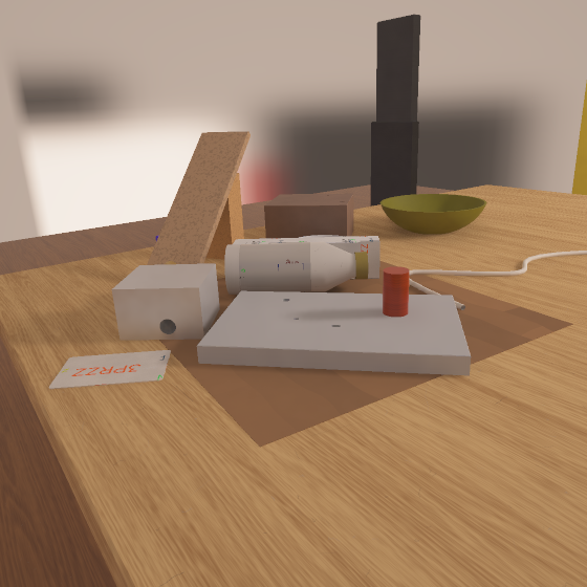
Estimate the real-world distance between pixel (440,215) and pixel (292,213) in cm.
21.3 centimeters
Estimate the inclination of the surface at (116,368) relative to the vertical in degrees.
90 degrees
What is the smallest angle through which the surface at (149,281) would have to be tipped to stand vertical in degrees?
90 degrees
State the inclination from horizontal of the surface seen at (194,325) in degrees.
90 degrees
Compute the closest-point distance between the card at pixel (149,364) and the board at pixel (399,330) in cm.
2.6 centimeters
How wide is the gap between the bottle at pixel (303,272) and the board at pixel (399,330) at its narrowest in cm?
1.4 centimeters
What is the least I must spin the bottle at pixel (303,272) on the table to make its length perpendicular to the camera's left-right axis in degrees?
88 degrees
